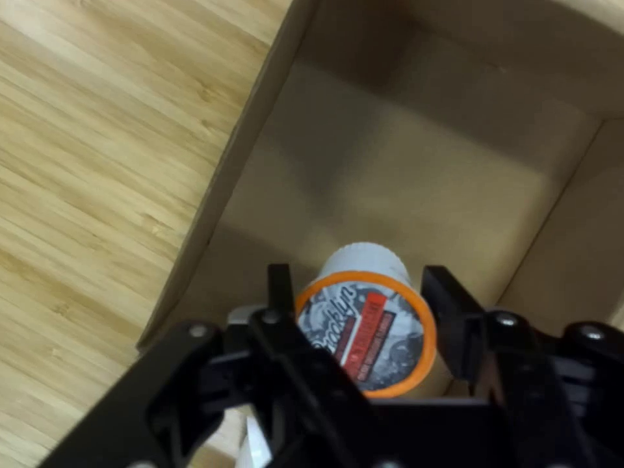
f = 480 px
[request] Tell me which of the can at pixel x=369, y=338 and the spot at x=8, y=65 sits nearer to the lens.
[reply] the can at pixel x=369, y=338
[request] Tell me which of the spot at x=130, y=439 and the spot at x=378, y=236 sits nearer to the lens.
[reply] the spot at x=130, y=439
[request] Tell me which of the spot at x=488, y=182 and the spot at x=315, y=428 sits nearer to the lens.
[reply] the spot at x=315, y=428
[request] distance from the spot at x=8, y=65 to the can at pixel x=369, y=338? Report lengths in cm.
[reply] around 20.6 centimeters
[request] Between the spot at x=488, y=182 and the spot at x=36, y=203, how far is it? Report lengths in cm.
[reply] around 22.0 centimeters
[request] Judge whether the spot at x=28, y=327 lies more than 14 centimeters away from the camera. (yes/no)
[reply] yes
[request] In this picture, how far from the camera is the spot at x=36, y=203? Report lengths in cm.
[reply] around 22.6 centimeters
